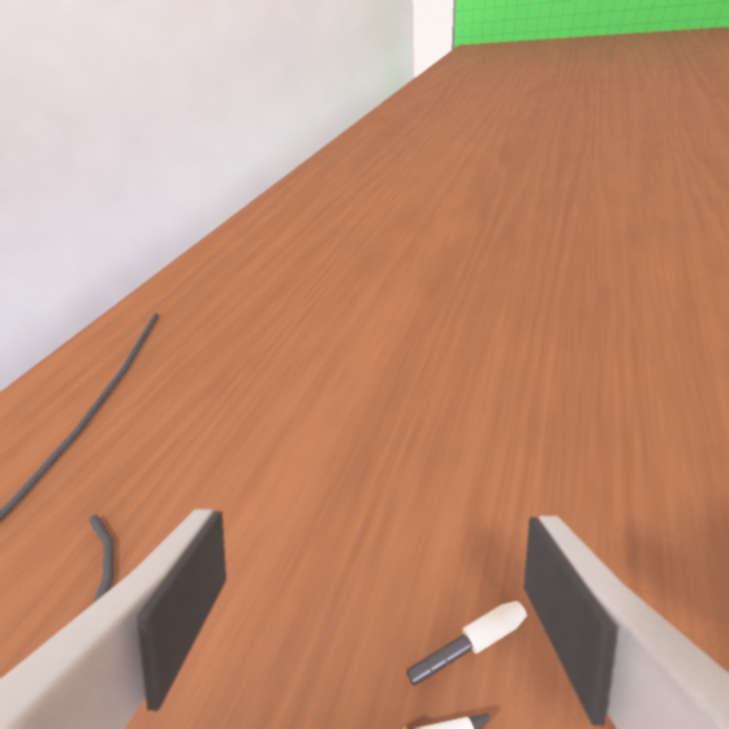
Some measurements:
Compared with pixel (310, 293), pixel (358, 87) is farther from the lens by 716 mm.
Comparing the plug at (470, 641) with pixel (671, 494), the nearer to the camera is the plug at (470, 641).
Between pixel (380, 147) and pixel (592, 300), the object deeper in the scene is pixel (380, 147).
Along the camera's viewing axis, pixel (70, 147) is 488 mm out.
